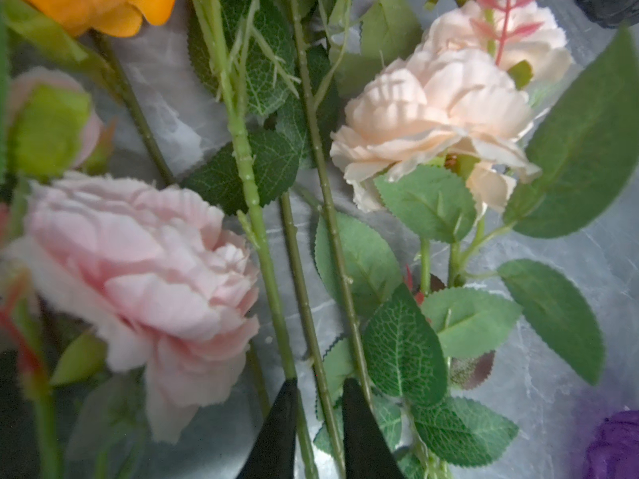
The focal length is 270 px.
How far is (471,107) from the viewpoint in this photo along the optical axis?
0.08 m

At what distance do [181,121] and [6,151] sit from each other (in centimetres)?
6.6

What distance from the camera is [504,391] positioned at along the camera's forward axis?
0.15 meters

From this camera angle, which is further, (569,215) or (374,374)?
(374,374)

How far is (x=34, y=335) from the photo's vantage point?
0.06m

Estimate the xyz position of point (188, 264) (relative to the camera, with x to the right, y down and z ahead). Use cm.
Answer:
(-3.2, 0.6, 6.6)

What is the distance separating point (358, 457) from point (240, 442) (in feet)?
0.22

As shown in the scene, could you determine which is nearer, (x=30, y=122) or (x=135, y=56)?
(x=30, y=122)

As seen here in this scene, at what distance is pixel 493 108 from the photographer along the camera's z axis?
8.5cm

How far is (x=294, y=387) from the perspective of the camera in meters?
0.09

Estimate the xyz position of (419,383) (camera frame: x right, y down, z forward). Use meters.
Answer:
(0.041, 0.055, 0.108)

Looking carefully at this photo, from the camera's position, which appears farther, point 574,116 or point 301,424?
point 301,424

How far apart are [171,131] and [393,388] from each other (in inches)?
5.77

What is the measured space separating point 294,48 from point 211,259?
96 mm

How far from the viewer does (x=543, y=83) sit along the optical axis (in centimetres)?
11.0

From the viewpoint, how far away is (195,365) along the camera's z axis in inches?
2.72

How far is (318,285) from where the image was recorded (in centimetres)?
12.9

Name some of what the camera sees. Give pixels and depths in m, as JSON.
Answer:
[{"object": "thicker stem", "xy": [276, 298], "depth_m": 0.107}]
